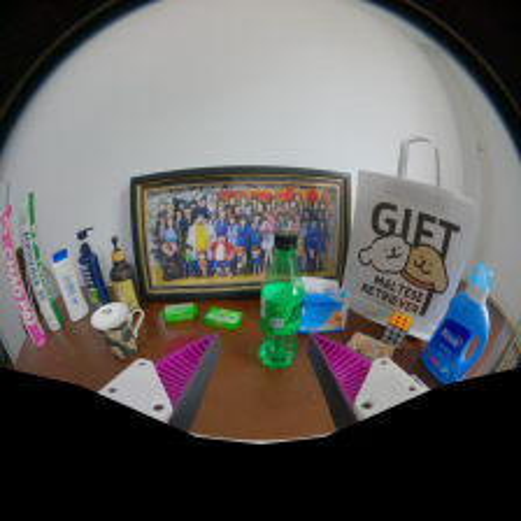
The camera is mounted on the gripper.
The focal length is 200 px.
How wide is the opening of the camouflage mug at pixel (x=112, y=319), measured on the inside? Approximately 86 millimetres
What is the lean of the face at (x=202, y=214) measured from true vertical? Approximately 14°
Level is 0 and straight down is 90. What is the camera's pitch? Approximately 22°
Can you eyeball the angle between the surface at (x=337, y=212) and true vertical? Approximately 9°
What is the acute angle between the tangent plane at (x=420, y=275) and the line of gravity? Approximately 5°
